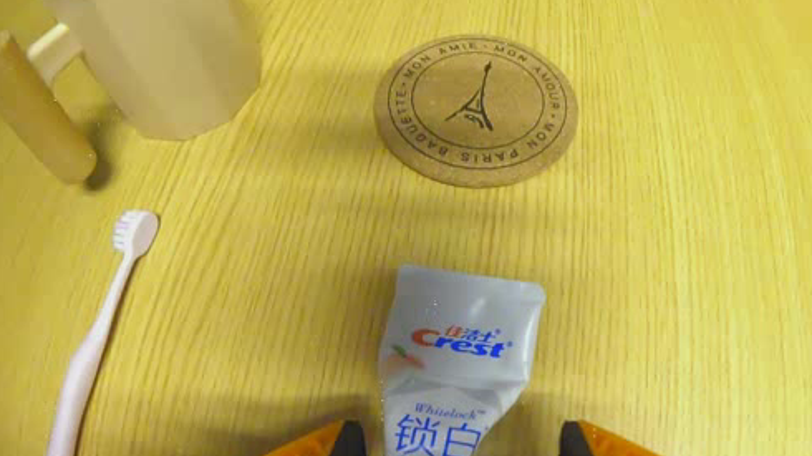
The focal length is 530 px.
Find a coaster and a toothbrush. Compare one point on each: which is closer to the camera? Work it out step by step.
Coaster: at (474, 100), depth: about 24.5 cm
Toothbrush: at (135, 228), depth: about 19.8 cm
Compare the depths: 19.8 < 24.5
Answer: toothbrush
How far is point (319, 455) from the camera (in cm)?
12.5
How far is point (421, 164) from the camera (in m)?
0.23
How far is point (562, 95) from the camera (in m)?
0.25
